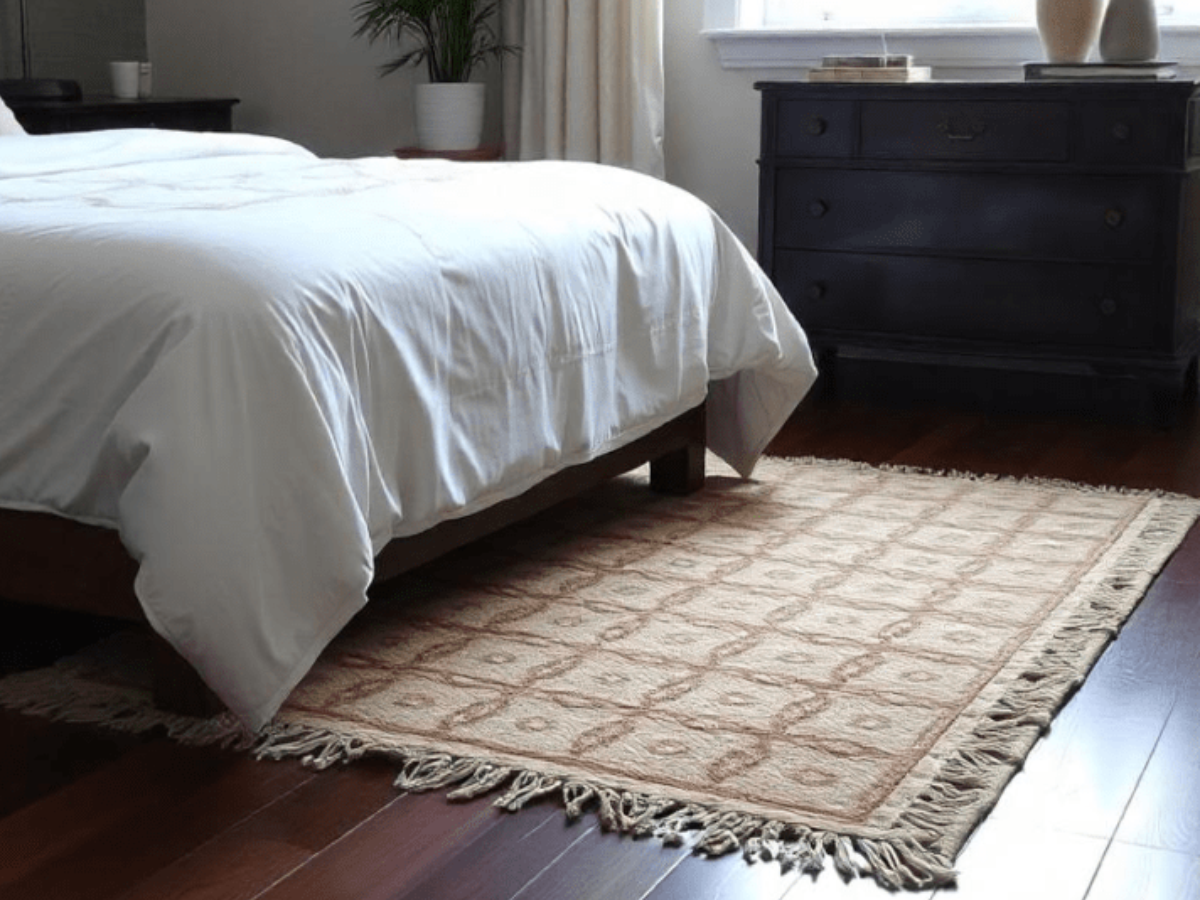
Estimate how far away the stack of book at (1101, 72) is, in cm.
394.1
